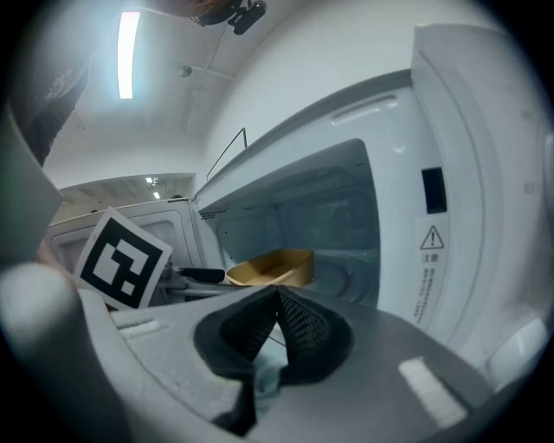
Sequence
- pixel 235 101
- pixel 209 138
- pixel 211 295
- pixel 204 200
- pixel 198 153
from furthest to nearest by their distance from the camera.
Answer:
pixel 198 153, pixel 209 138, pixel 235 101, pixel 204 200, pixel 211 295

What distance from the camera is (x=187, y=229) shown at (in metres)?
0.234

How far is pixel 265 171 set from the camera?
11.5 cm

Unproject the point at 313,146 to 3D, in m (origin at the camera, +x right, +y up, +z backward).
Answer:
(0.025, 0.051, -0.082)

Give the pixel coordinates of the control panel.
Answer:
[433,225]

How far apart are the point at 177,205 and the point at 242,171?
0.611 feet

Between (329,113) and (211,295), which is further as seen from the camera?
(211,295)

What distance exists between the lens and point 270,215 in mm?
431

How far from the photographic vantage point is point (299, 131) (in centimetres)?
8.4

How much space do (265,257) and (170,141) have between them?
10.837 ft

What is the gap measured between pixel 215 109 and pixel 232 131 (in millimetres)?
1080

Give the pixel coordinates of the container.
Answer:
[270, 266]

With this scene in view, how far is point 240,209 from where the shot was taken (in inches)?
13.29

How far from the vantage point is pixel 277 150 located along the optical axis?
0.101 meters

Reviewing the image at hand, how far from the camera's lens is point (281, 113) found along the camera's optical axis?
85.2 cm

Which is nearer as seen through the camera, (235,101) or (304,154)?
(304,154)

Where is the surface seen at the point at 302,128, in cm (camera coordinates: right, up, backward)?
(1.8, 6.6, -8.1)

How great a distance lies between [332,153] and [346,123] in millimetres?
24

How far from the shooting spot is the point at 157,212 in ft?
0.647
